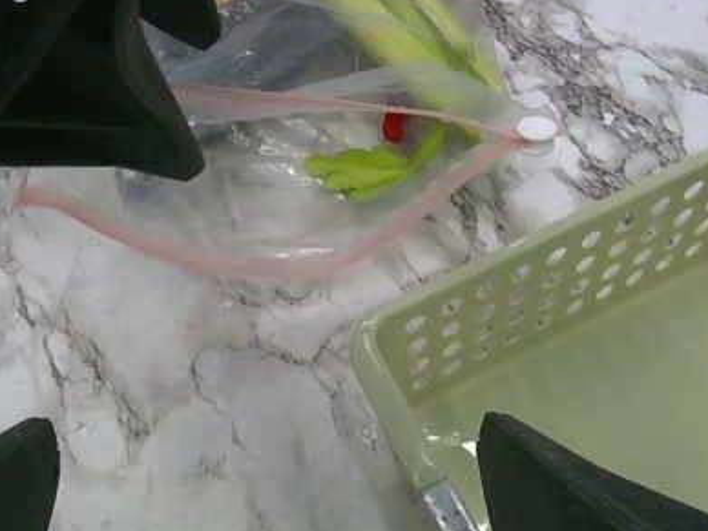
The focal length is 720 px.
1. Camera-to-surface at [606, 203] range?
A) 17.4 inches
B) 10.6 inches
B)
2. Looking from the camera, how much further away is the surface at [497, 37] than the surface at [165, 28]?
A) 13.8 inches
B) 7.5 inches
B)
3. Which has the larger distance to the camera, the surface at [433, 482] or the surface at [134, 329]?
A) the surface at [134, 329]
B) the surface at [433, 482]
A)
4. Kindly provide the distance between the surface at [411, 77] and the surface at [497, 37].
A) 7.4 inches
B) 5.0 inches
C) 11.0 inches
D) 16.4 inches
B)
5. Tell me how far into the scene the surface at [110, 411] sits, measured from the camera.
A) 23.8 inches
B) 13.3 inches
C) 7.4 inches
B)
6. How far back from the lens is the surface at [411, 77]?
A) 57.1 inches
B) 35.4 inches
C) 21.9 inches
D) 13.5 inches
D)
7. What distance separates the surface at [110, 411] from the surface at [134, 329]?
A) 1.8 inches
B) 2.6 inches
A)
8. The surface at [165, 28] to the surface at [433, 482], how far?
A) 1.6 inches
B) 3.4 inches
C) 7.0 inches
C)
